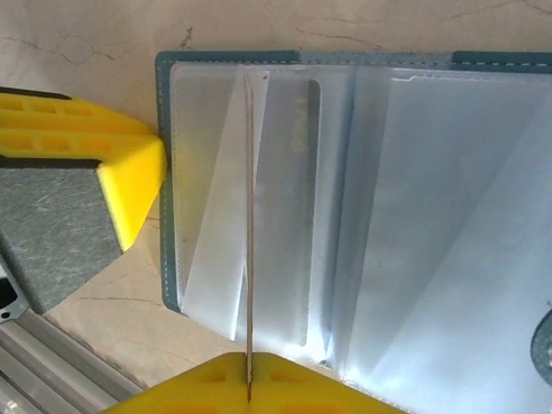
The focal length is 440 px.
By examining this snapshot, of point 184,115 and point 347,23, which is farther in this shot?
point 184,115

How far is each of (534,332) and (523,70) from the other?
6.6cm

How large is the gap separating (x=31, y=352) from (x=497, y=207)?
281 millimetres

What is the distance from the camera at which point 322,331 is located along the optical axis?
150 mm

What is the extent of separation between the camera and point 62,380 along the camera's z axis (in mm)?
261

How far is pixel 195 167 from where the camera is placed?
160 millimetres

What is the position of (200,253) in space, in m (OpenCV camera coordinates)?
(-0.029, 0.018, 0.169)

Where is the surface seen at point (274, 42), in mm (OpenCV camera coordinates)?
(-1, -51, 137)

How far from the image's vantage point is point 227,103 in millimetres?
140

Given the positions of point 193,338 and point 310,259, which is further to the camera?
point 193,338

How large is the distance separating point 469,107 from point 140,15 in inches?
4.66

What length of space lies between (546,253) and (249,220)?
0.083 metres

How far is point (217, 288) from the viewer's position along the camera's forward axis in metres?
0.168

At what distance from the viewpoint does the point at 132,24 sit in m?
0.163

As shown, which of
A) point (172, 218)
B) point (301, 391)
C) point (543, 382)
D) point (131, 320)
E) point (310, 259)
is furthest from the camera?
point (131, 320)

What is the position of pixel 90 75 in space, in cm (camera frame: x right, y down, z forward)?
(-7.9, -5.6, 18.1)

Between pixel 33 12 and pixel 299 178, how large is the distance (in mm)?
149

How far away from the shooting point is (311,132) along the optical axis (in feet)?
0.437

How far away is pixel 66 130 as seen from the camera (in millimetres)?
147

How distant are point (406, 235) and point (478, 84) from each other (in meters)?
0.043

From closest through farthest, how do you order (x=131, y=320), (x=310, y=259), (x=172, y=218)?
(x=310, y=259), (x=172, y=218), (x=131, y=320)

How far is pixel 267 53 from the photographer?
13.9cm
